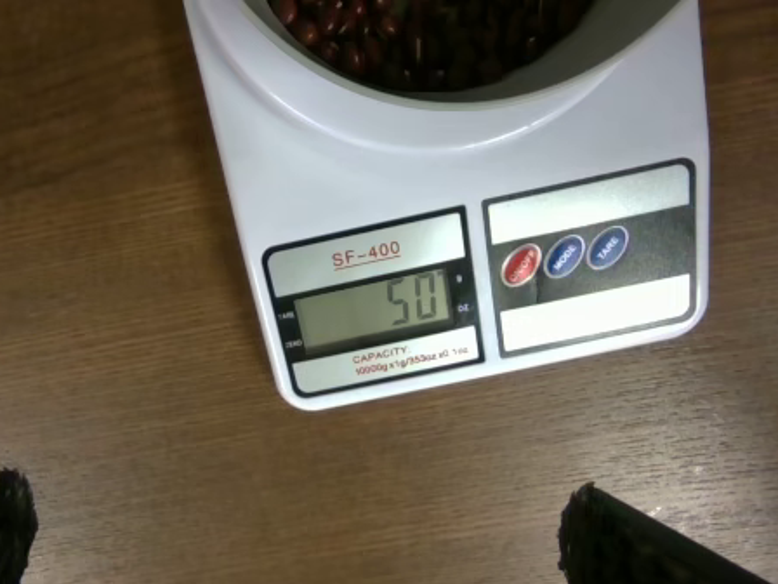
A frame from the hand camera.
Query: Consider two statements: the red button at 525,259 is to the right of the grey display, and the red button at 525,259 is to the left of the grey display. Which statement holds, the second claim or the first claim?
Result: the first claim
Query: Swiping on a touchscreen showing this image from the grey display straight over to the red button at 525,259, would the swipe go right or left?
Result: right
